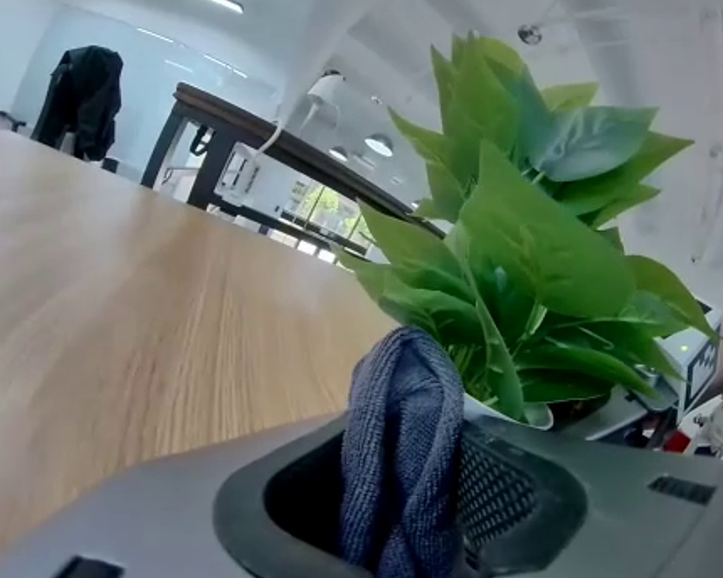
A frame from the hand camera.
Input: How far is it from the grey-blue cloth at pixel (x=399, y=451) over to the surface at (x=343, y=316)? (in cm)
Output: 30.6
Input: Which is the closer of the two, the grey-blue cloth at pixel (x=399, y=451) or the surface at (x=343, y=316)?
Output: grey-blue cloth at pixel (x=399, y=451)
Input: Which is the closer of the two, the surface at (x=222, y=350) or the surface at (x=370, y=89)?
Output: surface at (x=222, y=350)
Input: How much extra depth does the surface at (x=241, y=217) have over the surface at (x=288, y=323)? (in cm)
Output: 40.5
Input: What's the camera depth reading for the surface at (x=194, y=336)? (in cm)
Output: 19.2
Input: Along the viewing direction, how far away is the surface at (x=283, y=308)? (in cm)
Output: 31.6
